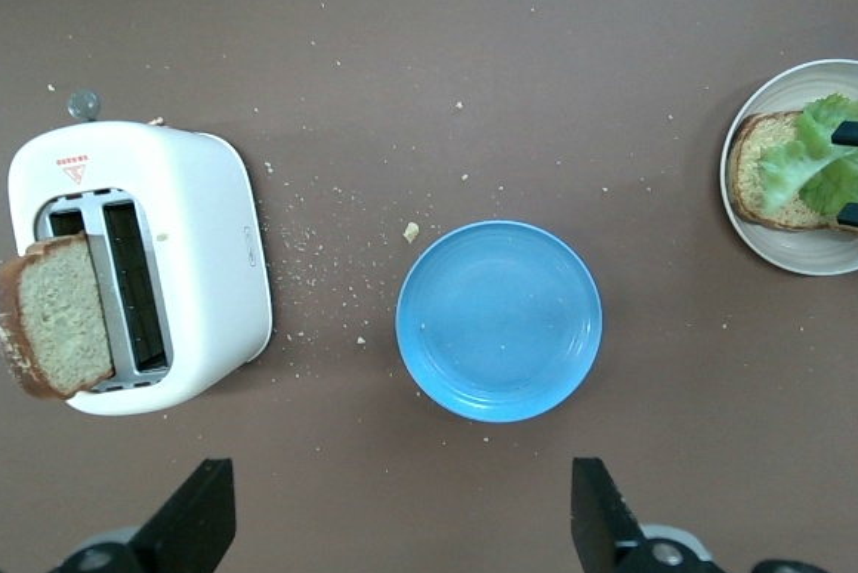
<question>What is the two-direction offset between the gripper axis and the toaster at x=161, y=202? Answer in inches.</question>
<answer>7.6 inches to the left, 3.0 inches up</answer>
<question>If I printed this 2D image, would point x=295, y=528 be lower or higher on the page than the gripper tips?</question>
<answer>Lower</answer>
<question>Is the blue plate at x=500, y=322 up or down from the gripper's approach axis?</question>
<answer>Down</answer>
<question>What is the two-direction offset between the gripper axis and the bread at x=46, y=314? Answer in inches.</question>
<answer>9.9 inches to the left, 0.1 inches up</answer>
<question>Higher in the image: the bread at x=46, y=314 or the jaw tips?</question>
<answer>The bread at x=46, y=314</answer>
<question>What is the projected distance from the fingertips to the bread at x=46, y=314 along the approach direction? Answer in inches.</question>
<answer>8.3 inches</answer>
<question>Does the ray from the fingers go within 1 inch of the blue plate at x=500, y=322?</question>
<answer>No</answer>
